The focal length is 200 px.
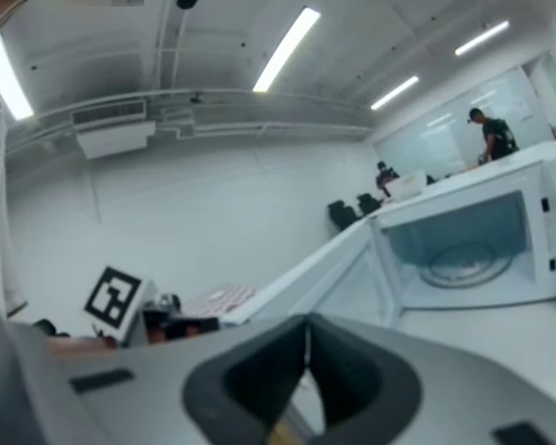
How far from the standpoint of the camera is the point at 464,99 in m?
2.848

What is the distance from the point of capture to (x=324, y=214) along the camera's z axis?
383.7cm

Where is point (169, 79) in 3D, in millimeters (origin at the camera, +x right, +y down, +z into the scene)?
(-1555, -1953, 2239)

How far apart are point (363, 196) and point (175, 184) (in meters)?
3.268

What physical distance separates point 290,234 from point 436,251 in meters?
2.940

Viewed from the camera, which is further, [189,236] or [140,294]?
[189,236]

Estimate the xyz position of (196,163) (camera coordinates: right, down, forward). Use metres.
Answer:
(-1.337, -0.942, 3.045)

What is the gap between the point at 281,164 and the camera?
12.244 feet

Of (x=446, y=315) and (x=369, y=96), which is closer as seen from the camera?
(x=446, y=315)

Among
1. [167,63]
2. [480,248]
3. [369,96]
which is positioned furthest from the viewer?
[369,96]

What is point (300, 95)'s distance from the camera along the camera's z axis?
305.7 cm

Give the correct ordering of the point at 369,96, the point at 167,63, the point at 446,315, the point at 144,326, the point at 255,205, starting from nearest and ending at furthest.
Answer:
1. the point at 144,326
2. the point at 446,315
3. the point at 167,63
4. the point at 255,205
5. the point at 369,96

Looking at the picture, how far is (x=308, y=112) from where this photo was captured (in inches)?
156.79

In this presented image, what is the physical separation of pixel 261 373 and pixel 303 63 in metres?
4.277

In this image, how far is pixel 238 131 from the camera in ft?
10.092

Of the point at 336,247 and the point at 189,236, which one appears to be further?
the point at 189,236

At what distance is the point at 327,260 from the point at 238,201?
9.749 ft

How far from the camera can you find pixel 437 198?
28.0cm

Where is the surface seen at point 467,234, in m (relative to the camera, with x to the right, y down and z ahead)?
(0.524, 0.036, 0.403)

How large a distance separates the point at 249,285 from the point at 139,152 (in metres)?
2.642

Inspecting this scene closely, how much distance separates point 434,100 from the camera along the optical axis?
3.446 metres

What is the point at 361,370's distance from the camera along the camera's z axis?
0.058 metres

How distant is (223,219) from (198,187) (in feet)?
2.107
